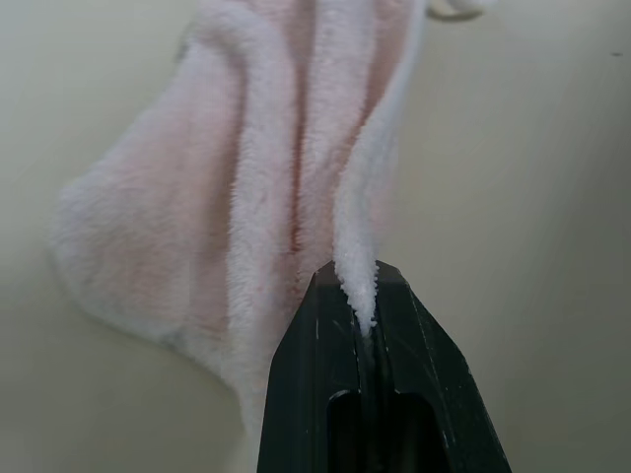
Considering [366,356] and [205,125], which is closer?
[366,356]

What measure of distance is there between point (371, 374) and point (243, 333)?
4.2cm

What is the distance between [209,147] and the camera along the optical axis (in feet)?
0.400

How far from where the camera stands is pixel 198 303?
0.108 m

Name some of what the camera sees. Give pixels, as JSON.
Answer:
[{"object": "pale pink terry cloth towel", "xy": [277, 177]}]

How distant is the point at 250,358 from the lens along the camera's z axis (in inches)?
3.76

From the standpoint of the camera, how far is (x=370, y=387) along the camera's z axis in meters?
0.063

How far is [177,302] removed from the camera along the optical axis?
0.109 m

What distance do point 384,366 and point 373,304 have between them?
0.012 metres

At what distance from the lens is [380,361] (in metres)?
0.063

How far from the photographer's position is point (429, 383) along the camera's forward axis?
59mm

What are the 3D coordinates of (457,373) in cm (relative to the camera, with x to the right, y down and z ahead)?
(2.2, 2.1, 6.1)

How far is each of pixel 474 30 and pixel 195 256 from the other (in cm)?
17.3

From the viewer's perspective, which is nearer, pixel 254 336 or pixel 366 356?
pixel 366 356

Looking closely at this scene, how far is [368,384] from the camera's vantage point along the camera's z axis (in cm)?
6.3

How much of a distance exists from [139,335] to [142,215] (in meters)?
0.035

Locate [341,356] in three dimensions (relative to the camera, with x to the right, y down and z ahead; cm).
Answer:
(0.4, 1.9, 6.1)
